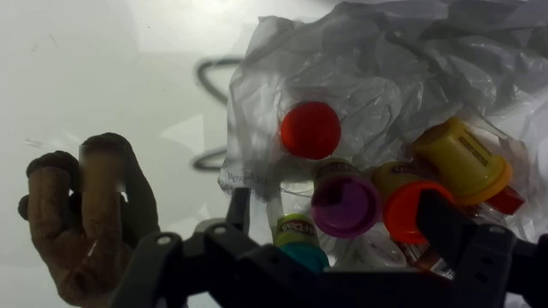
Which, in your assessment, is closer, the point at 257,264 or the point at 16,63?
the point at 257,264

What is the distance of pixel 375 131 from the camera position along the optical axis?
0.26 meters

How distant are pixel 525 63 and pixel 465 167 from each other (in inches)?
2.98

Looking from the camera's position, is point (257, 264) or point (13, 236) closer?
point (257, 264)

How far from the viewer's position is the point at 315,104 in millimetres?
230

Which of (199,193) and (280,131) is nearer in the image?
(280,131)

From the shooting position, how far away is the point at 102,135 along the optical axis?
261 millimetres

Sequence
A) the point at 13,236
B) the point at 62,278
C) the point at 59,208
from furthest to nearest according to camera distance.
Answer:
the point at 13,236 > the point at 59,208 > the point at 62,278

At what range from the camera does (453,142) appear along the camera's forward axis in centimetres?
22.5

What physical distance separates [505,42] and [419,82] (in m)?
0.06

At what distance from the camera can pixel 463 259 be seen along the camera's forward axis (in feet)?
0.30

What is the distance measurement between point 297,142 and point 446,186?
4.69 inches

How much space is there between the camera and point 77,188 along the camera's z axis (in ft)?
0.87

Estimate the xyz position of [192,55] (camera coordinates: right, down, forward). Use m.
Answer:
(-0.062, -0.076, 0.238)

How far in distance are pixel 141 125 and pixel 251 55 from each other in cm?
12.0

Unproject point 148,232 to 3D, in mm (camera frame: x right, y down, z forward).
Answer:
(-122, 74, 302)

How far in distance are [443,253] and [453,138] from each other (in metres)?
0.12

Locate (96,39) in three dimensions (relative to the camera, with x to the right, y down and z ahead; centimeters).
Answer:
(-13.3, -8.7, 23.5)

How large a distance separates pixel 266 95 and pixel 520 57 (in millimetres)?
164

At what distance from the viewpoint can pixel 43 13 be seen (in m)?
0.23

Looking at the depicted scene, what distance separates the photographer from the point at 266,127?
23.3cm

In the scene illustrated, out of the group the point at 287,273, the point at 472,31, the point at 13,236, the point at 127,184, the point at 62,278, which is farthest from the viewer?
the point at 13,236

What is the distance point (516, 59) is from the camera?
0.20 m
